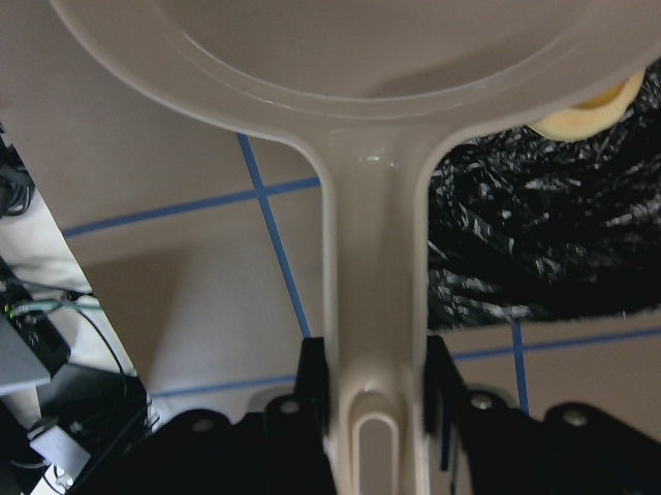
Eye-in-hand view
The spot at pixel 153,371 sits 61.6 cm from the camera.
The depth of the spot at pixel 84,475 is 72.6 cm.
Relative to the camera, the spot at pixel 255,100 sits at a depth of 18.3 cm.
The z-distance from the camera to the spot at pixel 136,336 is 59.0 cm.
Of the spot at pixel 374,51 and the spot at pixel 210,180, nearest the camera position is the spot at pixel 374,51.
A straight line from the spot at pixel 84,475 to the spot at pixel 136,336 would be 30.6 cm long.
The estimated distance from the spot at pixel 341,413 to the spot at pixel 255,100 is 11.6 cm.
